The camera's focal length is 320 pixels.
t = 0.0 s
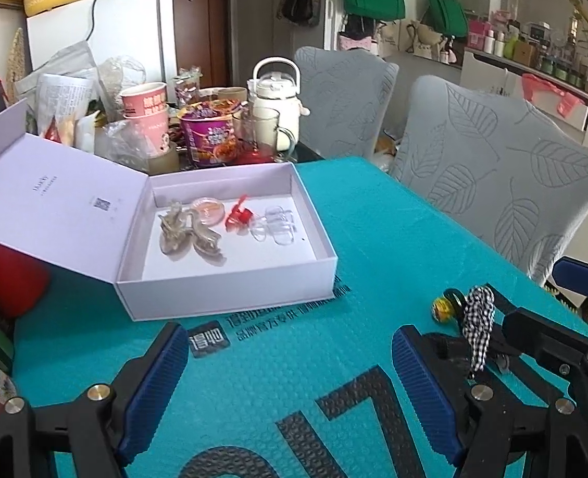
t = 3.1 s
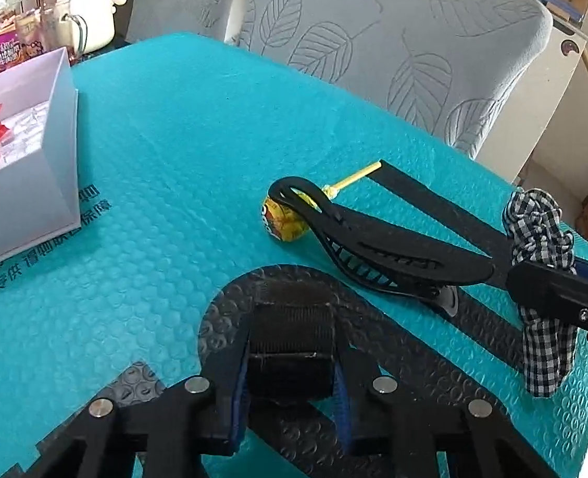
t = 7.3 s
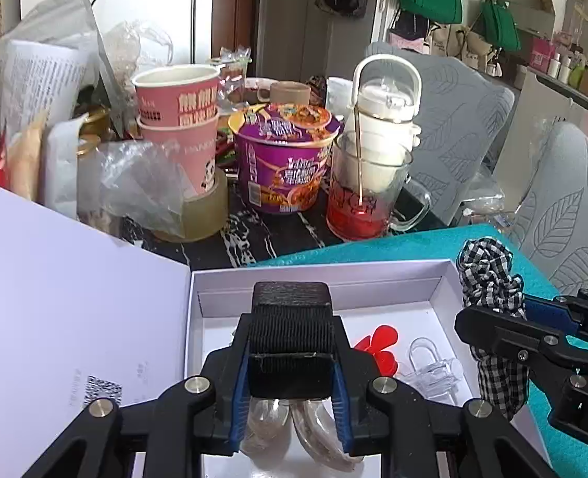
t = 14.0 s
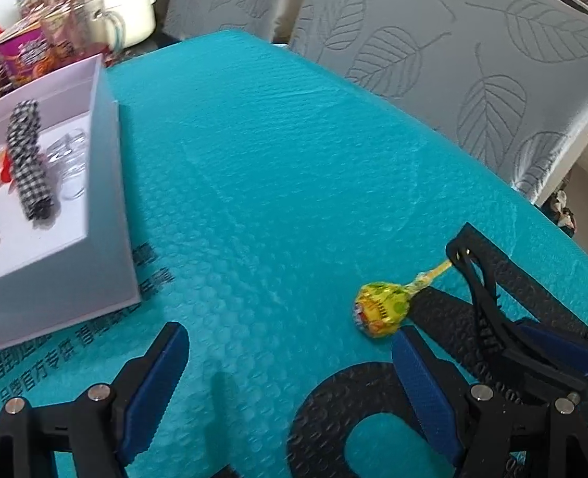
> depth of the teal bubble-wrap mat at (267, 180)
19.5 centimetres.
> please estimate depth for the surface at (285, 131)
22.2 centimetres.
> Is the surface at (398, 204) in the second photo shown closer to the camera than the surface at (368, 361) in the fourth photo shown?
No.
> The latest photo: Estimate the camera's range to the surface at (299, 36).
38.2 centimetres.
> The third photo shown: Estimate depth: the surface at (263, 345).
8.7 centimetres.
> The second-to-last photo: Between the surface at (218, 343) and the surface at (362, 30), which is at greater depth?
The surface at (362, 30).
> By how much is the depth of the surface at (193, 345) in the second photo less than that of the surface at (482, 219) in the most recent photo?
6.4 centimetres.
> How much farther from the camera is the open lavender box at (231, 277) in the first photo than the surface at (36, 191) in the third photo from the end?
16.1 centimetres.
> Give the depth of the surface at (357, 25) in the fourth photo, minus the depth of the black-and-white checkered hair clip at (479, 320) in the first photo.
7.8 centimetres.
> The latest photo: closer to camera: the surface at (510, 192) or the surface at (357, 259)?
The surface at (357, 259).
